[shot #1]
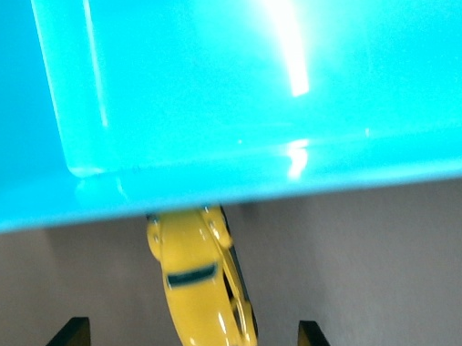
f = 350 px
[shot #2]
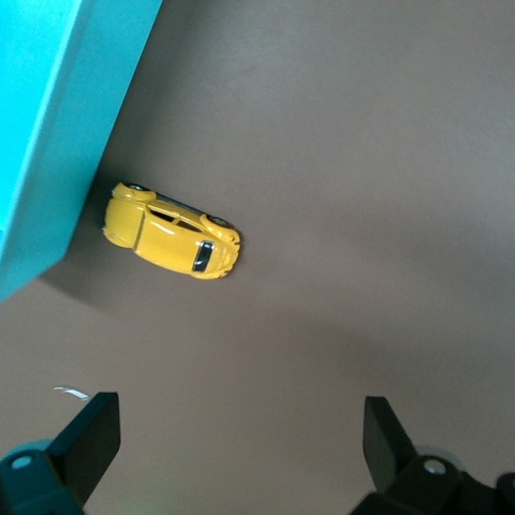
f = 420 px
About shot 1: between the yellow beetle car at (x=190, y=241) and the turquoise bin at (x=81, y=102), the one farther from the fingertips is the turquoise bin.
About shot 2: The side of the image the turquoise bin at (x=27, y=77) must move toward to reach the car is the right.
